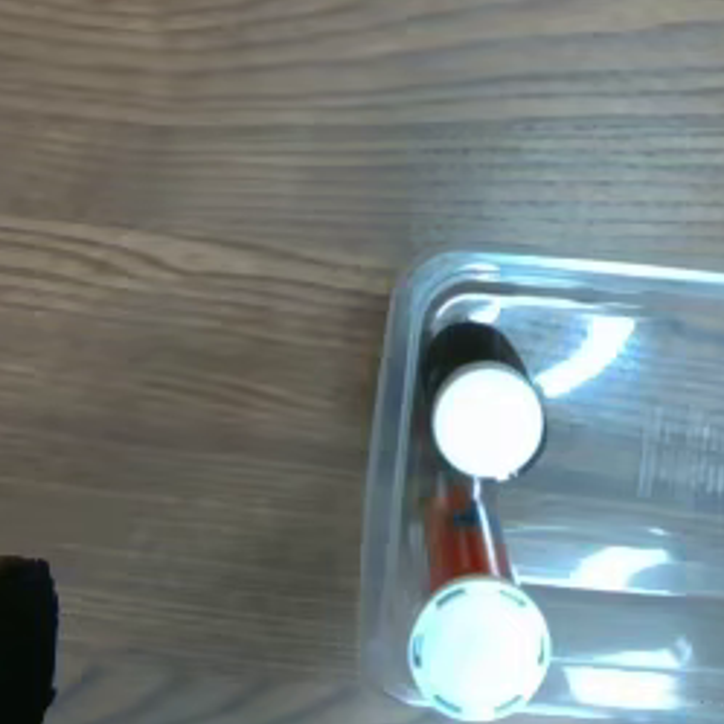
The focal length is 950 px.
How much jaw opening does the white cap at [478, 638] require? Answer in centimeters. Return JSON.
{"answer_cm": 2.7}
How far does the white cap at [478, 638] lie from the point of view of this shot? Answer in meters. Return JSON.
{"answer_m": 0.179}
